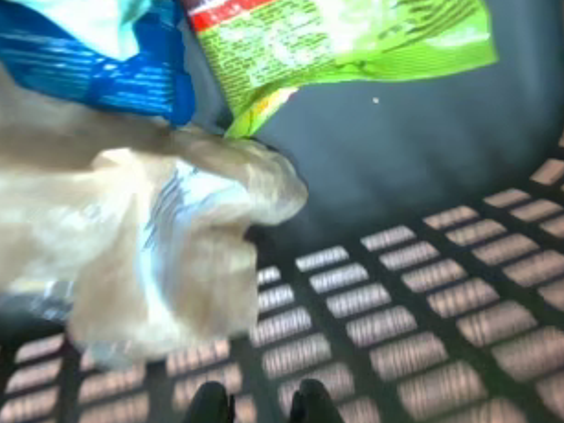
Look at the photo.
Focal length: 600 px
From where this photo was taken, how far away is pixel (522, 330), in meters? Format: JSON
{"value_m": 0.221}
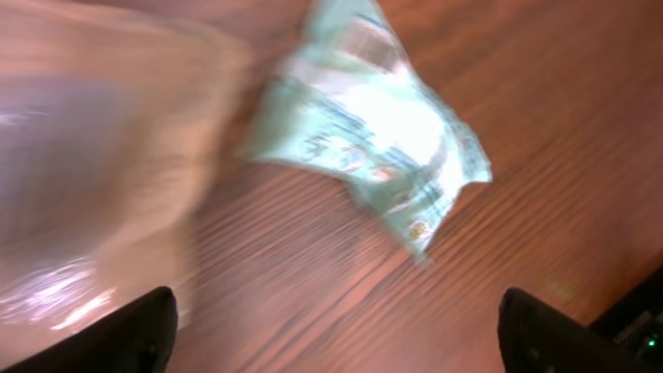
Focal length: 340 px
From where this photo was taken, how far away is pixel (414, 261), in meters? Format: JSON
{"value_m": 0.216}
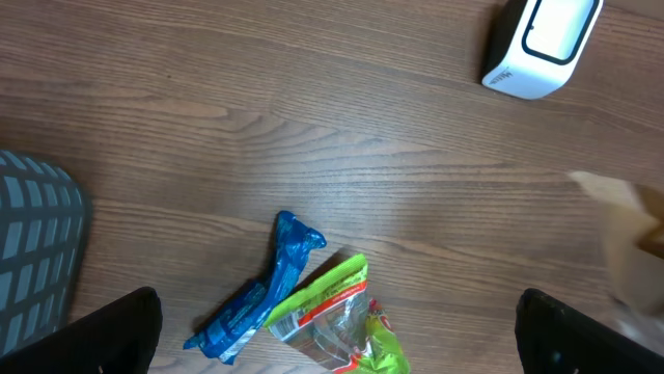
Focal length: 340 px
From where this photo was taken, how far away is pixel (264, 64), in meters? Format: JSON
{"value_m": 0.397}
